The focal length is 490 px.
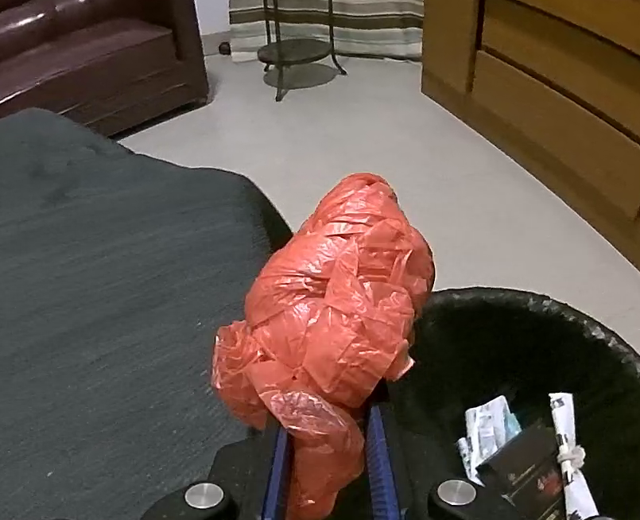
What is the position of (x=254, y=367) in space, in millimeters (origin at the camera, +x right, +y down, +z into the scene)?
(-15, 25, 110)

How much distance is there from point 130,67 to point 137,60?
0.03 meters

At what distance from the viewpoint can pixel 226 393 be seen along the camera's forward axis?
115mm

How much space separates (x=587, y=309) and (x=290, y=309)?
932mm

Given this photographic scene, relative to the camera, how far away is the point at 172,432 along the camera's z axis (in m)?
0.14

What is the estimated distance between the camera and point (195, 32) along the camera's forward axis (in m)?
1.45

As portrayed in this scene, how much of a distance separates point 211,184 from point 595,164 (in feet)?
3.42

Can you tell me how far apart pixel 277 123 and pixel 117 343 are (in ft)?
4.61

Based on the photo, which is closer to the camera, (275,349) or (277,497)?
(277,497)

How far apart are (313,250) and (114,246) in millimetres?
125

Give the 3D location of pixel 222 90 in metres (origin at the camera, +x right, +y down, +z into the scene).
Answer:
(-0.366, -0.636, 1.729)

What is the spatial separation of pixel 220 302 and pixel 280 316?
70mm

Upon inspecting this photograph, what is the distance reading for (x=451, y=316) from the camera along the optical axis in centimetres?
30.3

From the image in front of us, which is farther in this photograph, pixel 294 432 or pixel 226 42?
pixel 226 42

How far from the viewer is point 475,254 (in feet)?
3.32

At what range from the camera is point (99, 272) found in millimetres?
197

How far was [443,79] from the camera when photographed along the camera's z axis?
1461mm

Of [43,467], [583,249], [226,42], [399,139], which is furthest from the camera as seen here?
[226,42]

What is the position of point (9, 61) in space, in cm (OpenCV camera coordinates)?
(-110.4, -71.8, 138.1)

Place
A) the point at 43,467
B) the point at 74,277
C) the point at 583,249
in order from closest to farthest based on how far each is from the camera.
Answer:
the point at 43,467 < the point at 74,277 < the point at 583,249

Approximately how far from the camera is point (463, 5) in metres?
1.21

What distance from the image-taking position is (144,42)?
136.9 centimetres

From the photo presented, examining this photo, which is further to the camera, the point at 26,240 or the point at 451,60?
the point at 451,60
